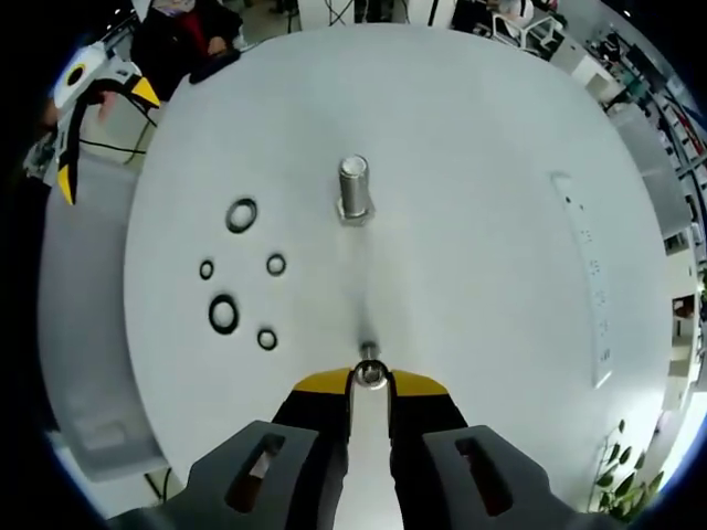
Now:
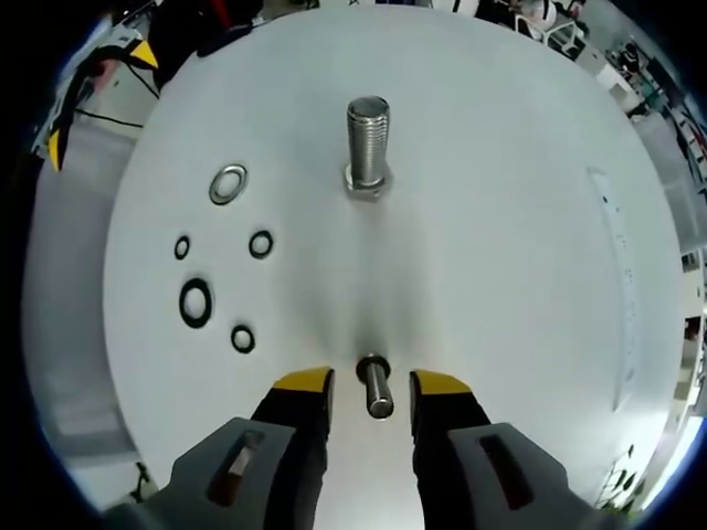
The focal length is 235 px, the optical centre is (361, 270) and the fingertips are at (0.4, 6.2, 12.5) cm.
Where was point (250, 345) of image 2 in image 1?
[274, 344]
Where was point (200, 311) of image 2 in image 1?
[228, 321]
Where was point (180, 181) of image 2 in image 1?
[195, 212]
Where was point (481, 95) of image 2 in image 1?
[452, 117]
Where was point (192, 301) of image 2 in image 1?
[221, 313]
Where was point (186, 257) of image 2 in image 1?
[211, 278]
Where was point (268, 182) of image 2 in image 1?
[277, 213]
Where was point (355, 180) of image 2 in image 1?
[346, 212]
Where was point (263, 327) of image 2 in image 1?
[284, 329]
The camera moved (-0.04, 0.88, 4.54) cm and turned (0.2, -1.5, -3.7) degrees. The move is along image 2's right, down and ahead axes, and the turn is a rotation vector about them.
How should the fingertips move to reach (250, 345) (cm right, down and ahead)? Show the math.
Match in image 1: (274, 344)
Lens distortion: too large to triangulate
Depth ~ 13.1 cm
Right of the camera ~ -7.0 cm
Down from the camera ~ 4.8 cm
Offset = (right, down, depth) - fingertips = (-7.0, 4.8, 13.1) - (0.4, 6.2, 12.5) = (-7.4, -1.4, 0.6) cm
Between the fingers? no
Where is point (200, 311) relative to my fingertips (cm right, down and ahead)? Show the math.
Match in image 1: (228, 321)
Lens distortion: too large to triangulate
Depth ~ 13.4 cm
Right of the camera ~ -11.2 cm
Down from the camera ~ 2.9 cm
Offset = (right, down, depth) - fingertips = (-11.2, 2.9, 13.4) - (0.4, 6.2, 12.5) = (-11.6, -3.3, 0.9) cm
Between the fingers? no
